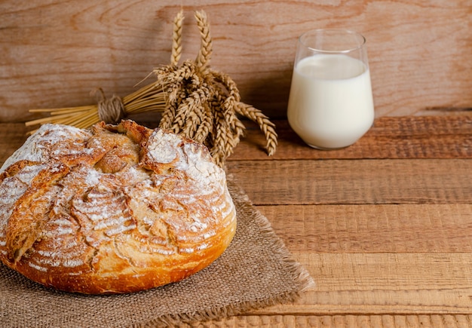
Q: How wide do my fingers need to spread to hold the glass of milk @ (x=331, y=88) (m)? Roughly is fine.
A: 0.07
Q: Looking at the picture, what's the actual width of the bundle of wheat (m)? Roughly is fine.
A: 0.11
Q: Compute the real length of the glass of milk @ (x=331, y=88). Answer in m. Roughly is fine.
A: 0.11
